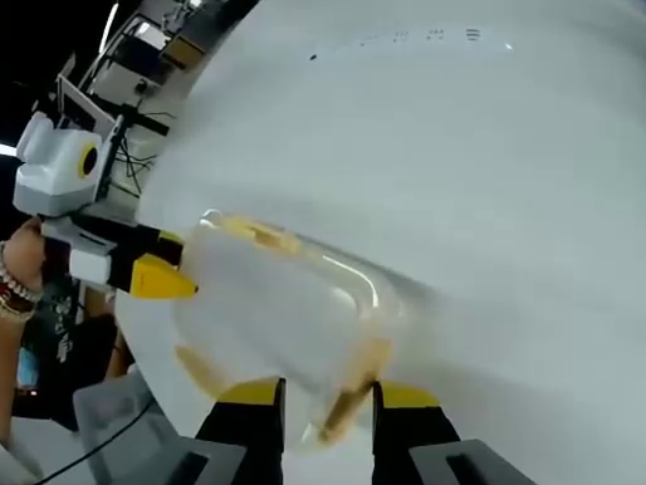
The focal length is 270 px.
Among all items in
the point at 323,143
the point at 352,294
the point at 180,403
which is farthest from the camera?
the point at 180,403

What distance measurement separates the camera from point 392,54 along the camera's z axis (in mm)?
227

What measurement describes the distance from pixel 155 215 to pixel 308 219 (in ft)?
1.334

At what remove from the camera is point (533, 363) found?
0.110 metres

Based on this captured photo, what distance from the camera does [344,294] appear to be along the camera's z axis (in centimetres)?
17.9

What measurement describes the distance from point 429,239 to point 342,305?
7.4 centimetres

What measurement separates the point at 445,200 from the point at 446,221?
0.016 metres

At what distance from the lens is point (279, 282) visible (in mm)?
202

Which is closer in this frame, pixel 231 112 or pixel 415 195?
pixel 415 195

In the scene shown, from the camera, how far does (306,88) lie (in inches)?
11.31

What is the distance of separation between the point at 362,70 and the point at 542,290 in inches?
10.36

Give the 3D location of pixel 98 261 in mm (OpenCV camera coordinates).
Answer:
(-150, 9, 130)

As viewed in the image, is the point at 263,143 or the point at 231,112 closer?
the point at 263,143

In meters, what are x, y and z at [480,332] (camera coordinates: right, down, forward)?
(0.096, 0.053, 0.135)

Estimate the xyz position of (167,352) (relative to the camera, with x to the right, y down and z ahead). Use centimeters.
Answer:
(-23.5, 16.1, 32.6)

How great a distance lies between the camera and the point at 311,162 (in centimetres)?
24.7

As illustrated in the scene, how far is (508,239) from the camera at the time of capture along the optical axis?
13.8cm

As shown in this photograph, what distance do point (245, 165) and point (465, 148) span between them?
24.5 centimetres

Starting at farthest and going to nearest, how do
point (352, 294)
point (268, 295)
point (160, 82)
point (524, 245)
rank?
point (160, 82) > point (268, 295) > point (352, 294) > point (524, 245)

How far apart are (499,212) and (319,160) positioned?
0.529 feet

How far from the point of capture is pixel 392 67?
223 millimetres

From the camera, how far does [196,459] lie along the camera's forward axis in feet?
0.153

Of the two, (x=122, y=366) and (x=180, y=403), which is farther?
(x=122, y=366)
